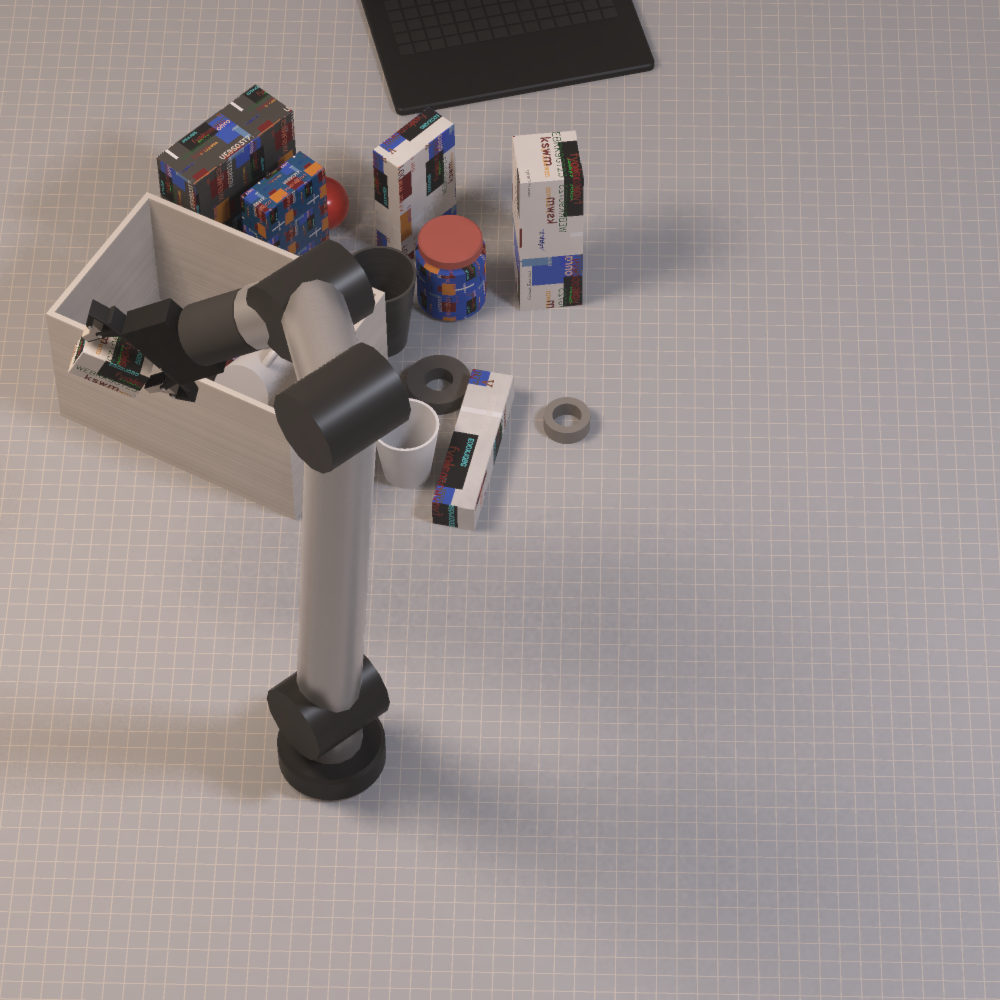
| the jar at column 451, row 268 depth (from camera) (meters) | 4.51 |
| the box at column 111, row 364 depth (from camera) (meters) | 4.07 |
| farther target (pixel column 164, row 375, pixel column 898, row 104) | pixel column 898, row 104 |
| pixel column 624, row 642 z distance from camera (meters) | 4.30 |
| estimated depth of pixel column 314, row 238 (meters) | 4.55 |
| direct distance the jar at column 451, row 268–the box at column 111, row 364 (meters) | 0.56 |
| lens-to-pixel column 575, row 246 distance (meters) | 4.51 |
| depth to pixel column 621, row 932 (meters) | 4.08 |
